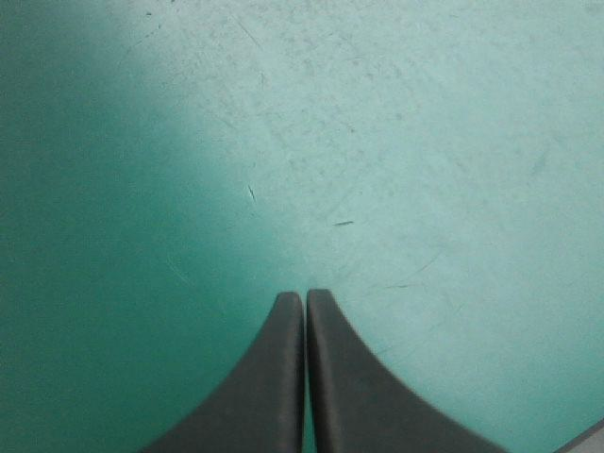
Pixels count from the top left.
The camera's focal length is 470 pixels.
Along the viewing direction, how far away is pixel (396,32)? Report lengths in inches. Roughly 10.4 in.
Along the viewing direction, how far away is pixel (485,59)? Report lengths in inches. Roughly 10.0 in.
Along the viewing direction, how far away is pixel (518,378)? Report lengths in inches. Roughly 8.0 in.
